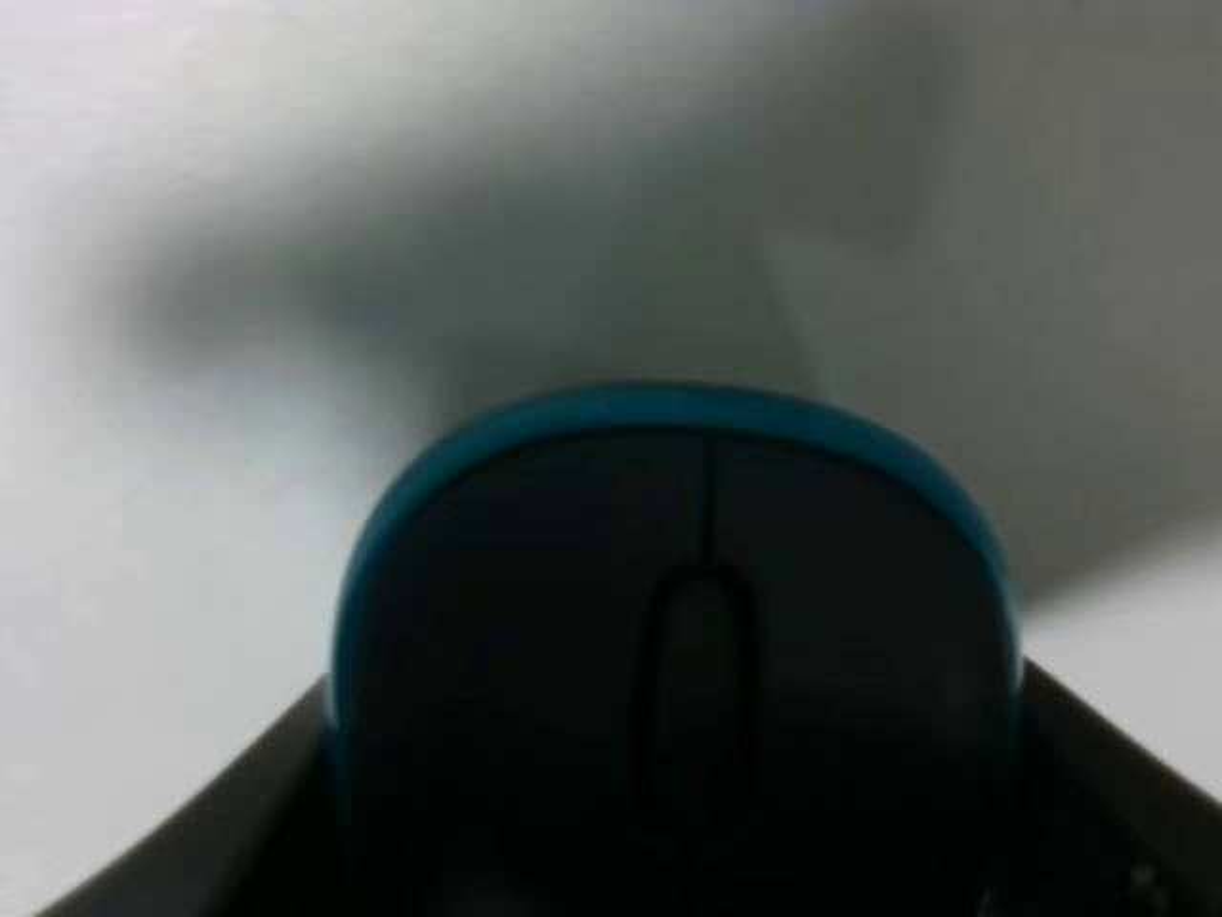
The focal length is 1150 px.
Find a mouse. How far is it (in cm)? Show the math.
Pixel: (676, 640)
Opposite edges: (335, 651), (1018, 651)
Span in the image = 1018 − 335 = 683 px
Real span ≈ 5.2 cm
Depth = focal length × real span / span in the image = 1150 × 5.2 / 683 = 8.8 cm
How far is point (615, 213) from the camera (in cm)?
10.8
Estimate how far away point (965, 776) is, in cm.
8.4
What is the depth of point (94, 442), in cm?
11.9
